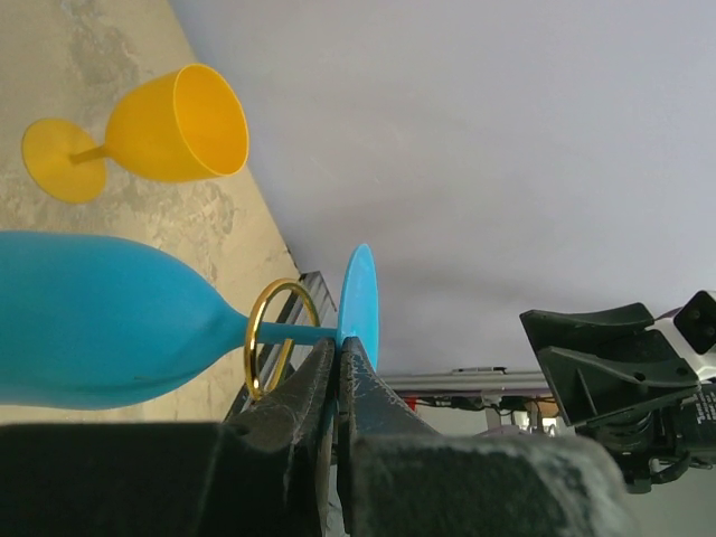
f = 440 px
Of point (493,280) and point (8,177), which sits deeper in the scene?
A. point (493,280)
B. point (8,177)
A

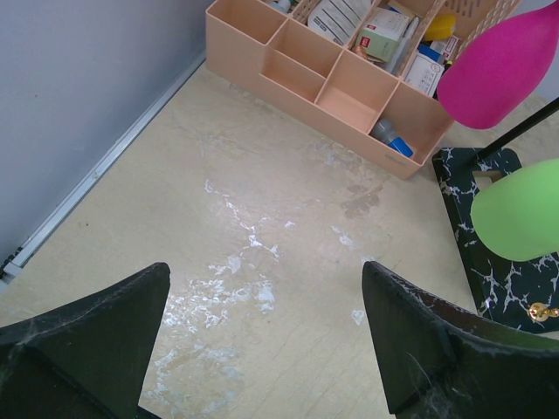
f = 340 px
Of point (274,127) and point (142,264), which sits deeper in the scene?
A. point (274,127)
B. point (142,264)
A

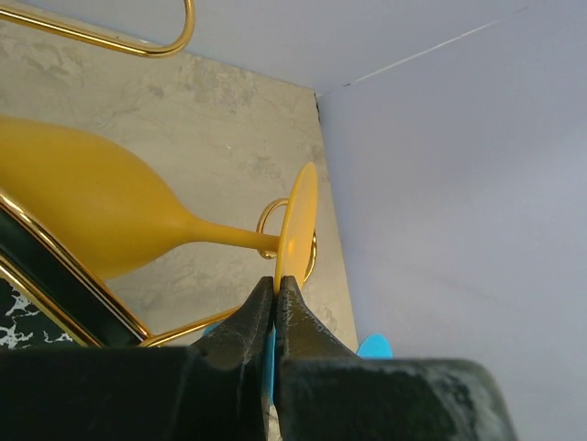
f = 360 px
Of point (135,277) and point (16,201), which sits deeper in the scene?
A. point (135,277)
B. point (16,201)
A

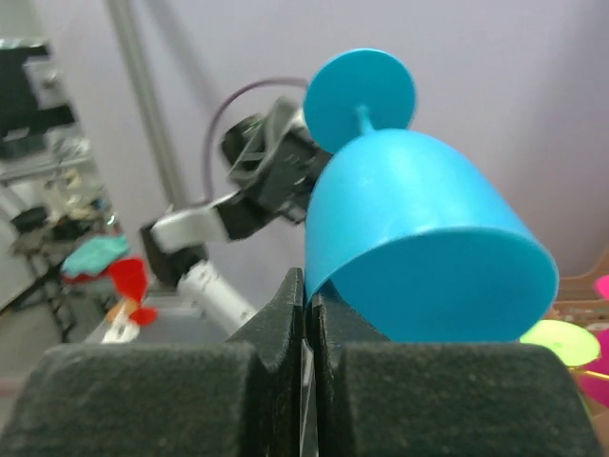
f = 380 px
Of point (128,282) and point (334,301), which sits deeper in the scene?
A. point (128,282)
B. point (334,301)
A

